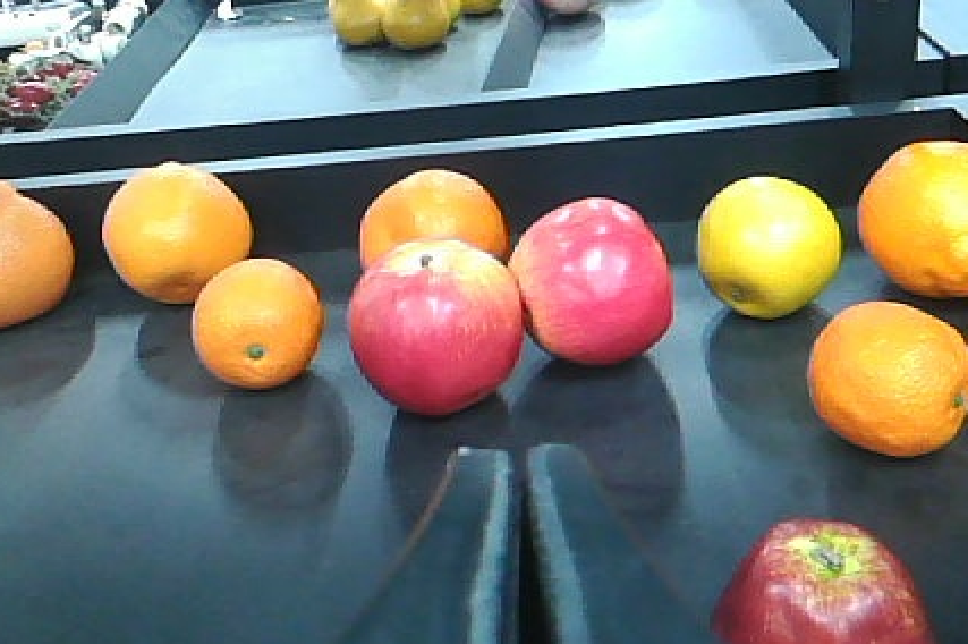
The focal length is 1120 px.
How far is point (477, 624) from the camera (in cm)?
8.3
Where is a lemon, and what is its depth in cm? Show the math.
Location: (769, 236)
Opposite edges: (697, 248), (839, 248)
Apparent size = 839 - 697 = 142 px
Actual size ≈ 8.0 cm
Depth = focal length * actual size / apparent size = 1120 * 8.0 / 142 = 63.1 cm
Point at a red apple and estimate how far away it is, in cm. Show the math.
Location: (592, 270)
Opposite edges: (570, 202), (617, 361)
Apparent size = sqrt((617 - 570)^2 + (361 - 202)^2) = 166 px
Actual size ≈ 9.1 cm
Depth = focal length * actual size / apparent size = 1120 * 9.1 / 166 = 61.4 cm
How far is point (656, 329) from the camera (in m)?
0.608
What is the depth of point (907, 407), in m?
0.506
